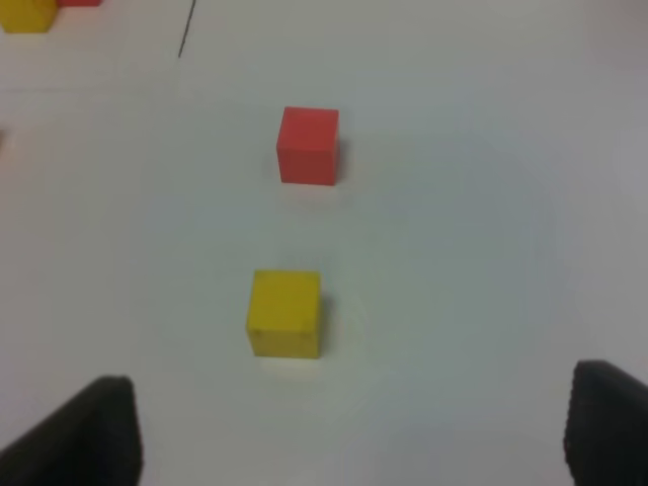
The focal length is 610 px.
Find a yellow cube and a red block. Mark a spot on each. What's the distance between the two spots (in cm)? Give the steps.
Yellow cube: pixel (285, 301), depth ≈ 36.7 cm
Red block: pixel (307, 144), depth ≈ 43.8 cm
Offset across the image ≈ 10.6 cm
Depth offset = 43.8 − 36.7 = 7.1 cm
Distance = √(offset across the image² + depth offset²) = √(10.6² + 7.1²) = 12.8 cm
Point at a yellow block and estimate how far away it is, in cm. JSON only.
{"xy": [21, 15], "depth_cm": 57.4}
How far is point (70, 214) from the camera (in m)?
0.461
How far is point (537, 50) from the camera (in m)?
0.560
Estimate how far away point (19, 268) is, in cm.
43.3
